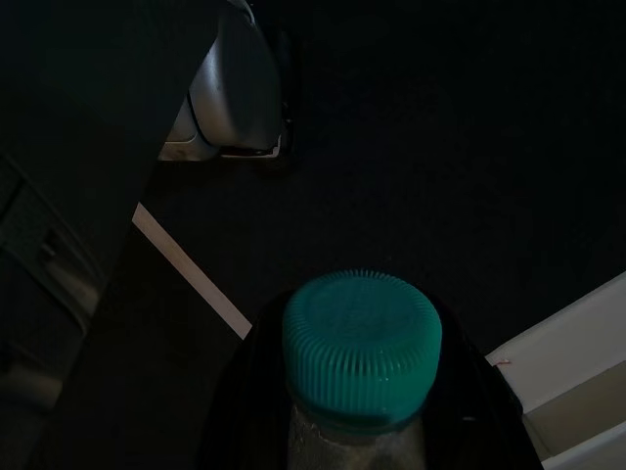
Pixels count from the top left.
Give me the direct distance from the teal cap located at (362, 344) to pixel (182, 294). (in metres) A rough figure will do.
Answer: 0.59 m.
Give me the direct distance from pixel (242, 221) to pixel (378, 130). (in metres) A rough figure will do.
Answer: 0.24 m.
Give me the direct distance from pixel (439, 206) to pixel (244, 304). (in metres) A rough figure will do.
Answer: 0.33 m.
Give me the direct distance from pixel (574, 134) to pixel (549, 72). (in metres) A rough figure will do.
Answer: 0.09 m.
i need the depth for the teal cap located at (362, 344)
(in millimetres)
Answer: 64 mm.
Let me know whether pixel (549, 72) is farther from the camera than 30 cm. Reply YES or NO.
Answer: YES.
